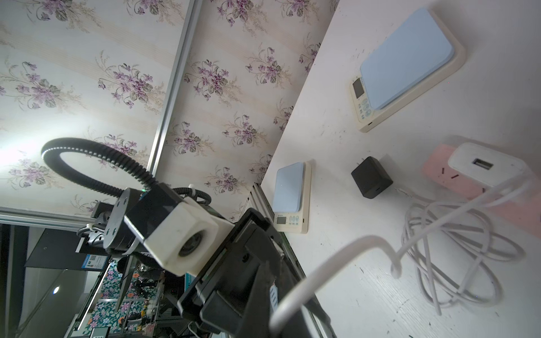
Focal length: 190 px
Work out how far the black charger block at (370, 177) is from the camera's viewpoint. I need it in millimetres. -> Around 320 millimeters
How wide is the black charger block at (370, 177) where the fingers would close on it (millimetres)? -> Around 49 millimeters
